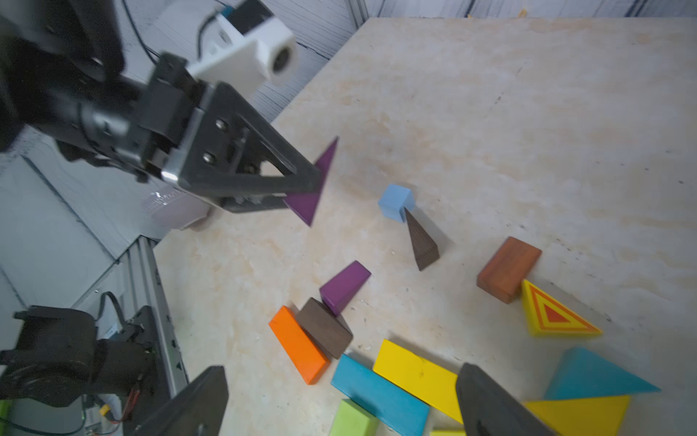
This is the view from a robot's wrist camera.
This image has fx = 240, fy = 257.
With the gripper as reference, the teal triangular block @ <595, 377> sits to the right.
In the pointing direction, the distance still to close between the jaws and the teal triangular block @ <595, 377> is 4 centimetres.
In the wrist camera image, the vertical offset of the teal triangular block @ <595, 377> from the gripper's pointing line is 6 centimetres down.
